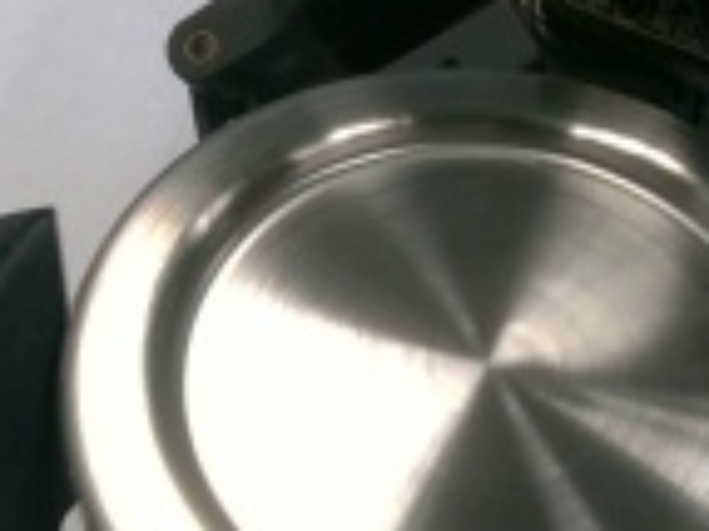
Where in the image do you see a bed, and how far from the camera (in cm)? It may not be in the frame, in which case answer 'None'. None
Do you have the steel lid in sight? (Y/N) Y.
